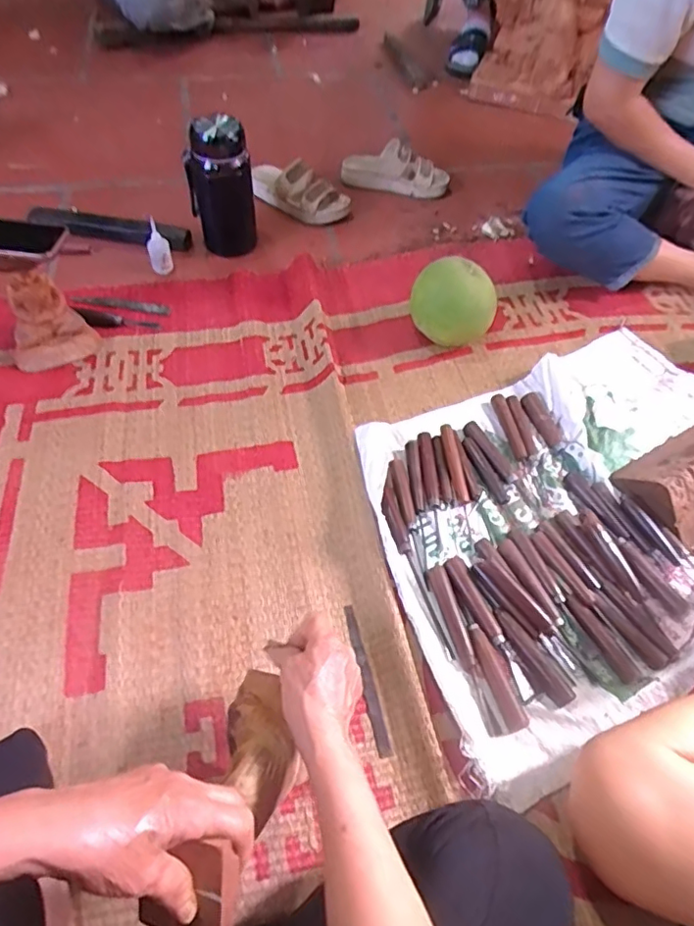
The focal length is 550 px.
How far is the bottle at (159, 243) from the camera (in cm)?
96.7
